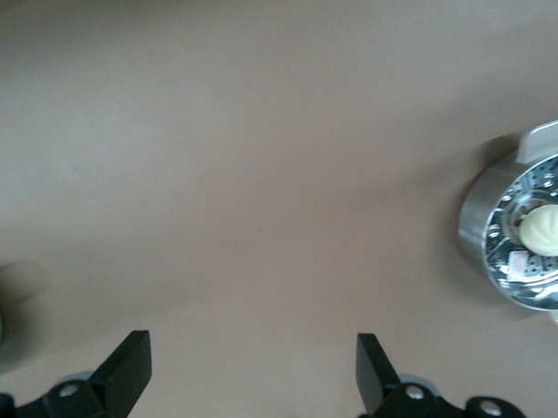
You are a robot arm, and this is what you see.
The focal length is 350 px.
Tell me if the point at <127, 67> is beyond 80 cm from the camera. Write 1 for yes and 0 for no. 0
How far off is the point at <247, 117> from whoever took this picture? I need it in cm. No need to be exact. 52
Tell which is farther away: the point at <181, 384> or the point at <354, 44>. point at <181, 384>
